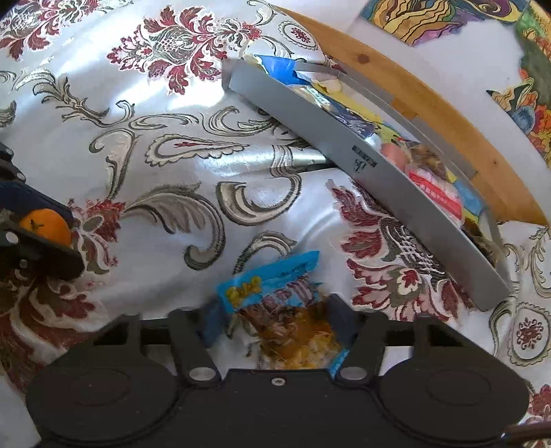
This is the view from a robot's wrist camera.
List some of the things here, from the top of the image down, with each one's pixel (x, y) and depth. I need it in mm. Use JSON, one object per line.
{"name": "blue plastic package", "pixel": [282, 69], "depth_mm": 276}
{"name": "red and white package", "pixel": [443, 193], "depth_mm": 188}
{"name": "gray box", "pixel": [487, 286], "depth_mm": 168}

